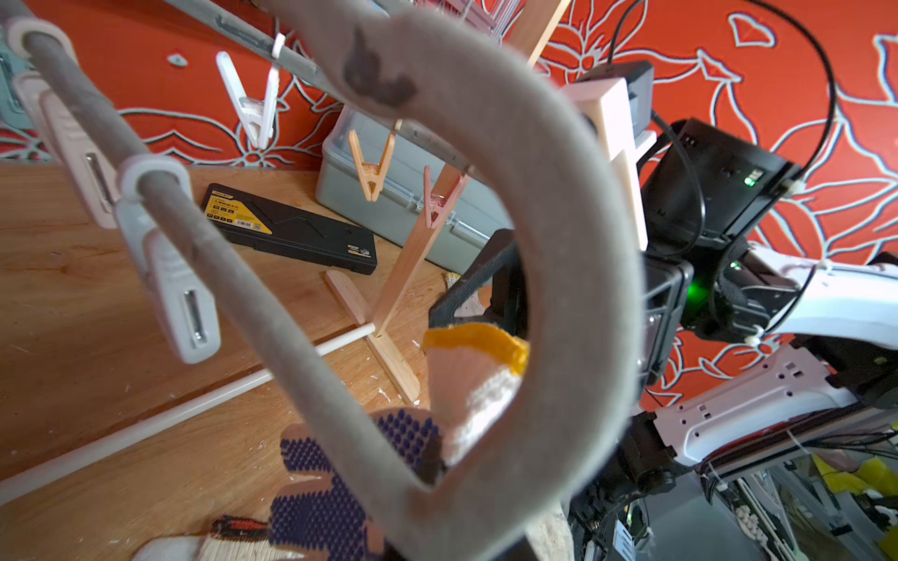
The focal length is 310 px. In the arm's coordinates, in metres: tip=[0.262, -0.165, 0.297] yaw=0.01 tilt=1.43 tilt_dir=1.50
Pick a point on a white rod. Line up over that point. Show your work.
White rod: pixel (146, 422)
Where the gripper would land: below the picture
Gap right in the picture ~ -0.142 m
Gap up in the picture ~ 0.092 m
Picture right, in the arm's axes = (cos(yaw), sin(yaw)) = (cos(0.01), sin(0.01)) = (1.000, 0.010)
Picture up, in the arm's axes = (-sin(yaw), cos(yaw)) = (-0.010, 1.000)
Move = gap right * picture right + gap up * picture up = -0.142 * (1.000, 0.010) + 0.092 * (-0.010, 1.000) = (-0.143, 0.091) m
New position = tip + move = (0.262, -0.165) + (-0.143, 0.091) = (0.119, -0.074) m
Distance to move = sqrt((-0.143)**2 + 0.091**2) = 0.169 m
Lined up to begin with (within 0.02 m)? 0.169 >= 0.02, so no
